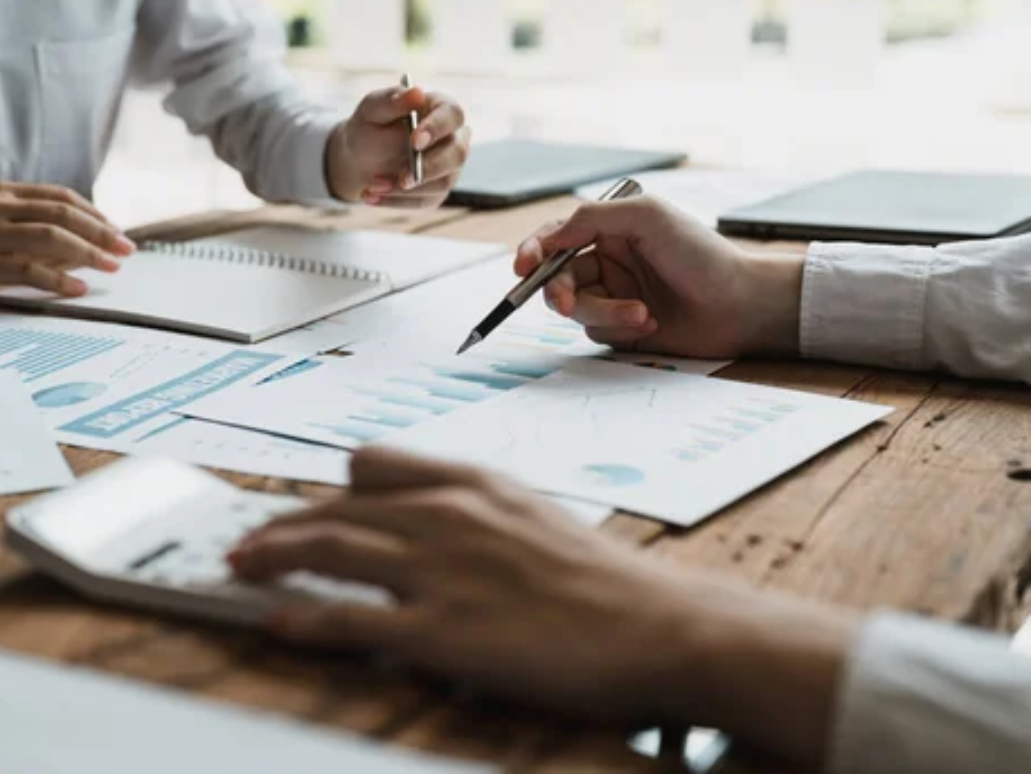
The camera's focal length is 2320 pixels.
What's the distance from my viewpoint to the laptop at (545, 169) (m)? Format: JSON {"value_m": 1.735}
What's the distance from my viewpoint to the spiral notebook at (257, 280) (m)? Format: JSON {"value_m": 1.372}
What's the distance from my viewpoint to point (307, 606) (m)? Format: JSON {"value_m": 0.907}
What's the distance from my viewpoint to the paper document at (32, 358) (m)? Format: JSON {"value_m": 1.218}
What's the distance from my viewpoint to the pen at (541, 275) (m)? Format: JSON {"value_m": 1.256}
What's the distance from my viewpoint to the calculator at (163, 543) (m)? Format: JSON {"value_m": 0.955}
